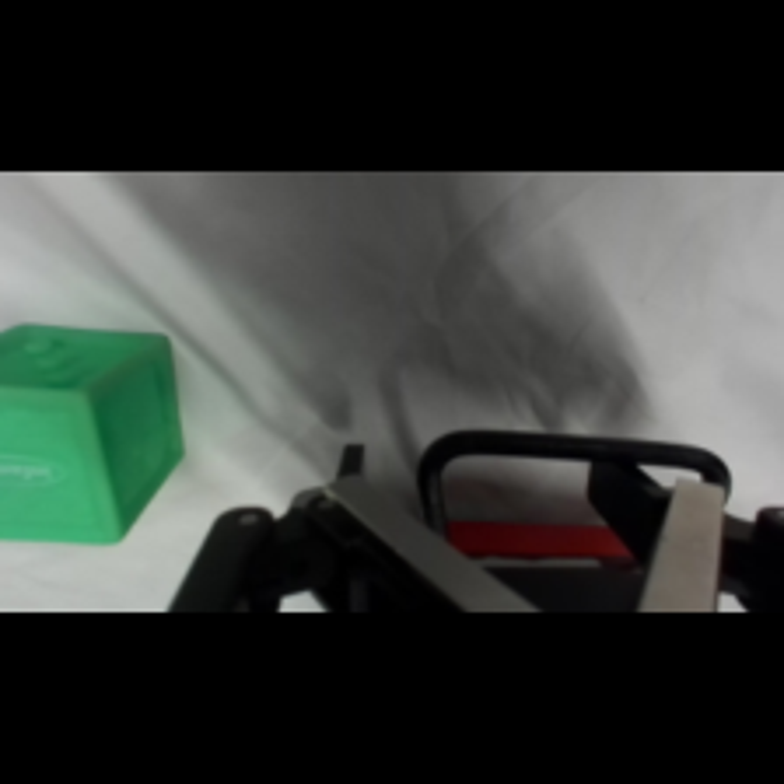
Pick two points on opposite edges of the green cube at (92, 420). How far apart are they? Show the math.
Real size: about 7.2 cm
Opposite edges: (92, 330), (92, 544)
Apparent size = 544 - 330 = 214 px
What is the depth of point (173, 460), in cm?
16.8
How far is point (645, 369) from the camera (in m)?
0.164
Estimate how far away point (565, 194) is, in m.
0.139
